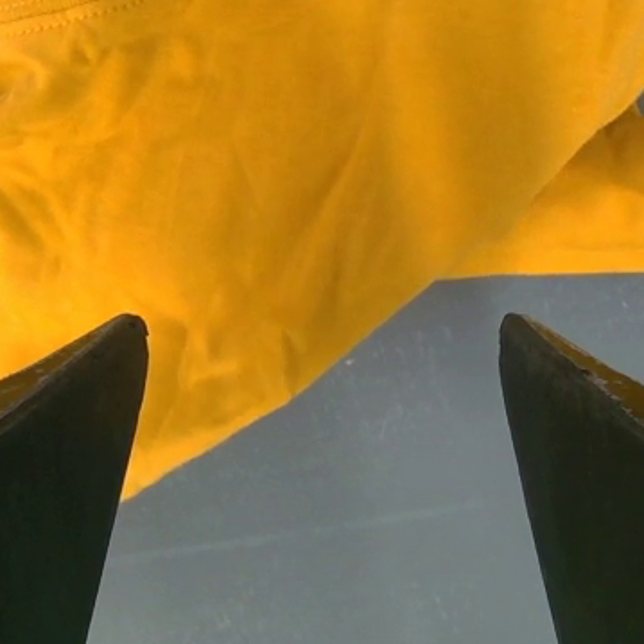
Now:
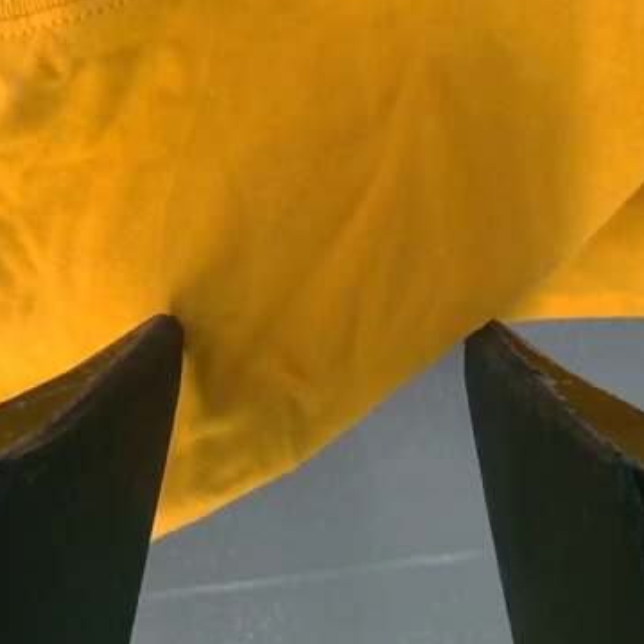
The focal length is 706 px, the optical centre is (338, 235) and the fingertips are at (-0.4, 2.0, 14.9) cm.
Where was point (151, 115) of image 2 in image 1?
[165, 98]
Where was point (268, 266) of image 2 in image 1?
[264, 225]
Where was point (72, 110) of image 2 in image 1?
[98, 94]
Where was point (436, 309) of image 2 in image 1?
[408, 258]
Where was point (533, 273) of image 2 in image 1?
[488, 226]
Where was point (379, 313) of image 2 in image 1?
[361, 263]
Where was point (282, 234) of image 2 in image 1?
[277, 197]
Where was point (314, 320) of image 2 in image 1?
[304, 270]
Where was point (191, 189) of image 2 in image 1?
[198, 161]
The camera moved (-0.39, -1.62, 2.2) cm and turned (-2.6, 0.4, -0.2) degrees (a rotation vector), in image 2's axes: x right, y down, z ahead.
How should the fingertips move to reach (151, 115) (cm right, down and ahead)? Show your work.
In image 1: (165, 98)
Lens distortion: small
Corrected for the turn = (165, 98) rotated by (2.6, -0.4, 0.2) degrees = (159, 64)
Disparity in y = 64 − 115 = -51 px
Pixels from centre = 64 − 235 = -171 px
Depth = (focal length × move down − pixels from centre × move ahead) ÷ disparity = (706 × (-1.62) − (-171) × 2.2) ÷ (-51) = (-1143.72 − (-376.2)) ÷ (-51) = -767.52 ÷ (-51) = 15.0 cm
Right of the camera = (x − centre x) × depth ÷ focal length = (151 − 338) × 15.0 ÷ 706 = -4.0 cm
Down from the camera = (y − centre y) × depth ÷ focal length = (115 − 235) × 15.0 ÷ 706 = -2.5 cm
From the fingertips = (right, down, depth) − fingertips = (-4.0, -2.5, 15.0) − (-0.4, 2.0, 14.9) = (-3.6, -4.5, 0.1) cm
Between the fingers? no
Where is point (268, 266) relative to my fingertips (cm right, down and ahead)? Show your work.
In image 1: (264, 225)
Lens distortion: small
Corrected for the turn = (264, 225) rotated by (2.6, -0.4, 0.2) degrees = (259, 193)
Disparity in y = 193 − 266 = -73 px
Pixels from centre = 193 − 235 = -42 px
Depth = (focal length × move down − pixels from centre × move ahead) ÷ disparity = (706 × (-1.62) − (-42) × 2.2) ÷ (-73) = (-1143.72 − (-92.4)) ÷ (-73) = -1051.32 ÷ (-73) = 14.4 cm
Right of the camera = (x − centre x) × depth ÷ focal length = (268 − 338) × 14.4 ÷ 706 = -1.4 cm
Down from the camera = (y − centre y) × depth ÷ focal length = (266 − 235) × 14.4 ÷ 706 = 0.6 cm
From the fingertips = (right, down, depth) − fingertips = (-1.4, 0.6, 14.4) − (-0.4, 2.0, 14.9) = (-1.0, -1.4, -0.5) cm
Between the fingers? maybe
